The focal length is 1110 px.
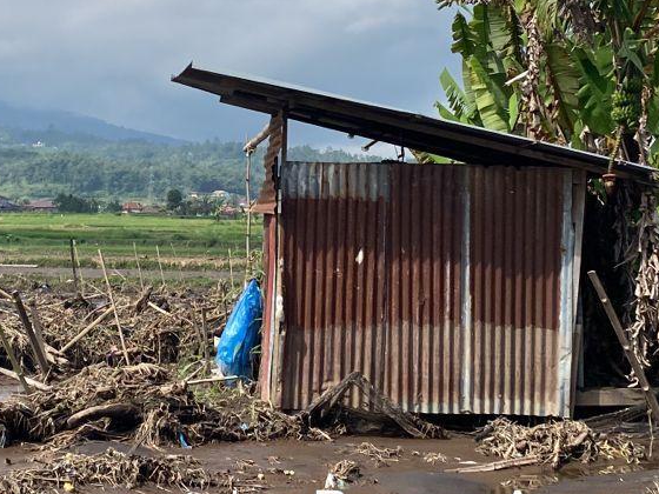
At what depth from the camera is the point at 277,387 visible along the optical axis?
10532 mm

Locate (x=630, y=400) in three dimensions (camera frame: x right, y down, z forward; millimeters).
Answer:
(2747, 1402, 10992)

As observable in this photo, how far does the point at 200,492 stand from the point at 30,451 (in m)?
1.95

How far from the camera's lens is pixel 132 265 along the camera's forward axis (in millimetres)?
38304

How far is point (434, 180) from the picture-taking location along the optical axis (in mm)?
10635

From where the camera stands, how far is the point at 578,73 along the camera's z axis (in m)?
11.5

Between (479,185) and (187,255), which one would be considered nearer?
(479,185)

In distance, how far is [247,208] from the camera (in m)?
10.6

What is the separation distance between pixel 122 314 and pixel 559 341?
764cm

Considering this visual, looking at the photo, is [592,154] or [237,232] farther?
[237,232]

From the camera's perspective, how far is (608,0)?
12.0m

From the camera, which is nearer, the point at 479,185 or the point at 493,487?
the point at 493,487

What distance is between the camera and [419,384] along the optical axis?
10758 millimetres

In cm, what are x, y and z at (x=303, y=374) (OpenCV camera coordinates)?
(-27, 119, 1062)

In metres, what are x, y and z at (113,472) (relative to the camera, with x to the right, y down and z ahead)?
(-1.69, 1.75, 8.67)

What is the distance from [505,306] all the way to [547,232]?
796mm

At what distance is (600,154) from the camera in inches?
441

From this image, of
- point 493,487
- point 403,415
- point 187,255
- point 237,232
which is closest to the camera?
point 493,487

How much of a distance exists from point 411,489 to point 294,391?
210cm

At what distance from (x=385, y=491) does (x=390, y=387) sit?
211 cm

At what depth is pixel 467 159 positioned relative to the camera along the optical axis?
11341 mm

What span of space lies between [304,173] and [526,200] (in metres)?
2.08

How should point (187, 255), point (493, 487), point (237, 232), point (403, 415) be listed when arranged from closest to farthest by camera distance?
point (493, 487) → point (403, 415) → point (187, 255) → point (237, 232)
